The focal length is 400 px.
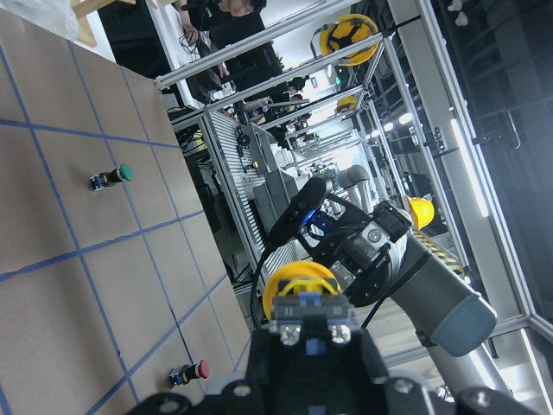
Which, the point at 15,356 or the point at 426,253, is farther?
the point at 15,356

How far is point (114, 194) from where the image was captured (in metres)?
0.901

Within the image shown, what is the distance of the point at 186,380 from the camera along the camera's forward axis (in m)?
0.856

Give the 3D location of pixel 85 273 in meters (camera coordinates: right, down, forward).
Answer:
(-0.346, 0.115, 0.715)

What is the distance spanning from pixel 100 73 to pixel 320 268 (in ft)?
3.449

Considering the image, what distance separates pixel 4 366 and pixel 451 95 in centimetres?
136.8

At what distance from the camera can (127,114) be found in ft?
3.638

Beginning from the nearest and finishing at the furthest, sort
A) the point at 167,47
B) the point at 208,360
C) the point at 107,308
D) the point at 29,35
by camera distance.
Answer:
the point at 107,308, the point at 29,35, the point at 208,360, the point at 167,47

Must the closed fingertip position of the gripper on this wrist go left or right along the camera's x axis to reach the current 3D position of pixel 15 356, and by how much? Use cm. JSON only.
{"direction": "left", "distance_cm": 36.1}

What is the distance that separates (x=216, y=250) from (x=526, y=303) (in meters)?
1.110

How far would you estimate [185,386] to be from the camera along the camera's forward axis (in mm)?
907

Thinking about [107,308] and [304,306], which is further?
[107,308]

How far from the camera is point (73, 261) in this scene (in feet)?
2.285

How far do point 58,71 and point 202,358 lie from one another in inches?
29.75

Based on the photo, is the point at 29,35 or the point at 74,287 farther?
the point at 29,35

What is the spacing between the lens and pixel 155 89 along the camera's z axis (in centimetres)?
137.8

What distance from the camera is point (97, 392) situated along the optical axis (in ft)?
2.114

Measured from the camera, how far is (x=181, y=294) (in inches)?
41.21

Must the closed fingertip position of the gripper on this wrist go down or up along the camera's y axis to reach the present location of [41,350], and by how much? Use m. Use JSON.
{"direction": "down", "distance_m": 0.144}

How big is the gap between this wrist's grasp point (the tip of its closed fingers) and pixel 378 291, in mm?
197

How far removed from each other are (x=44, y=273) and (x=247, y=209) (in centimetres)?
147.2

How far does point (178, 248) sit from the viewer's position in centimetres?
112.5

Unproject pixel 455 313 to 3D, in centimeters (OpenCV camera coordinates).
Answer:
(19.5, 11.5, 44.3)

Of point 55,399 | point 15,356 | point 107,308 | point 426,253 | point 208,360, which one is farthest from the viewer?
point 208,360

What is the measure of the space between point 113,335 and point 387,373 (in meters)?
0.719

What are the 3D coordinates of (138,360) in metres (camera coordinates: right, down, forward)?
(-0.272, 0.294, 0.777)

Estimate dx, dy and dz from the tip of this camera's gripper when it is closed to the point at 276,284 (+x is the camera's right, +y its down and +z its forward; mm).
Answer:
(-14, -21, 32)
